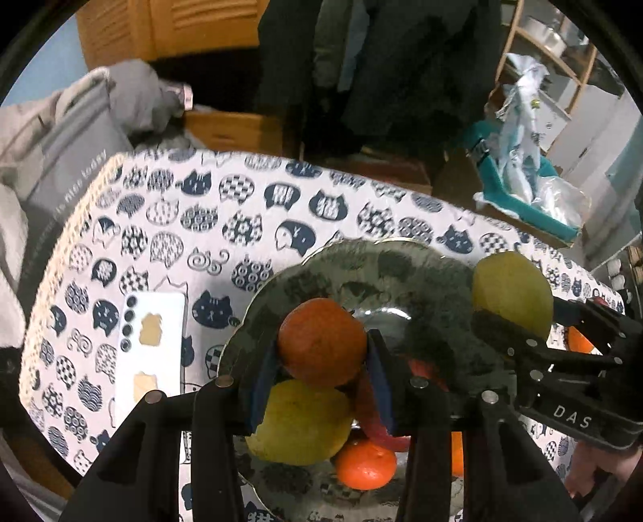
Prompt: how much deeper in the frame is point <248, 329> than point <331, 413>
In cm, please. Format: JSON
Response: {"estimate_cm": 4.3}

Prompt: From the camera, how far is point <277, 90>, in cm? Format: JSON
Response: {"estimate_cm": 38.4}

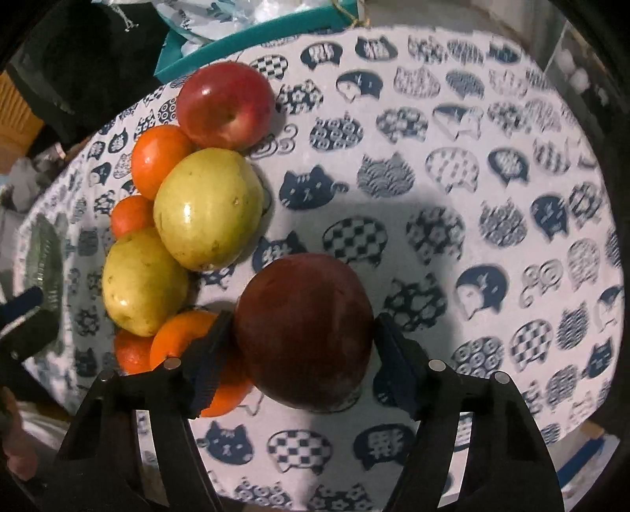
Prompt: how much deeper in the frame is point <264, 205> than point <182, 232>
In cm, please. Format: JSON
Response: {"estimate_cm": 5.5}

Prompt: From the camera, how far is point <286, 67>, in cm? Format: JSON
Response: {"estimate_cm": 17.3}

